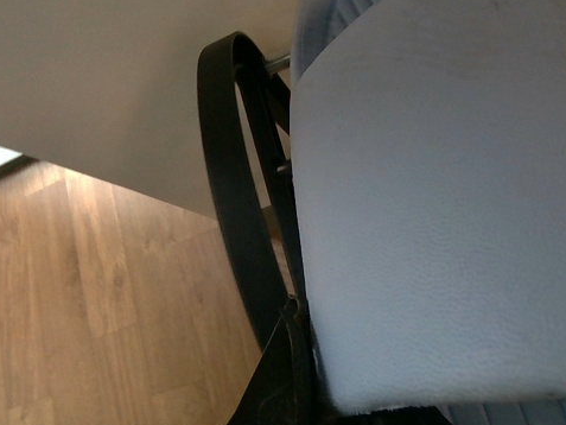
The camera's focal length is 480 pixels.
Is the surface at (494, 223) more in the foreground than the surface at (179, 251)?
yes
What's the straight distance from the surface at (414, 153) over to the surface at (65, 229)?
~941 mm
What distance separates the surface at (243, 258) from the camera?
About 144 mm.
